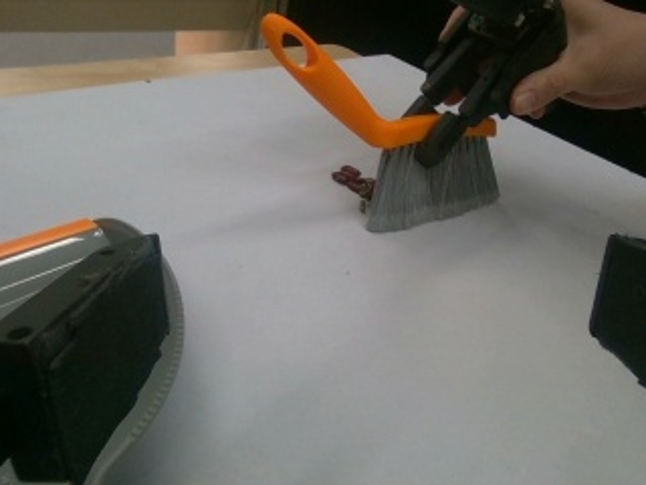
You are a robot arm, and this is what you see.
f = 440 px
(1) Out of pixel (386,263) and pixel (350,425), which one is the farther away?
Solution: pixel (386,263)
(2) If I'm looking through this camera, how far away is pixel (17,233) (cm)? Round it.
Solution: ~23cm
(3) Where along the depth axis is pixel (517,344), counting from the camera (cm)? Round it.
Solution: ~25cm
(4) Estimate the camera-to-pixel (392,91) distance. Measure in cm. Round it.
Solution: ~55cm
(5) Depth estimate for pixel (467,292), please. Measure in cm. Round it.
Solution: ~28cm
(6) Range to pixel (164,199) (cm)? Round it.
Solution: ~29cm
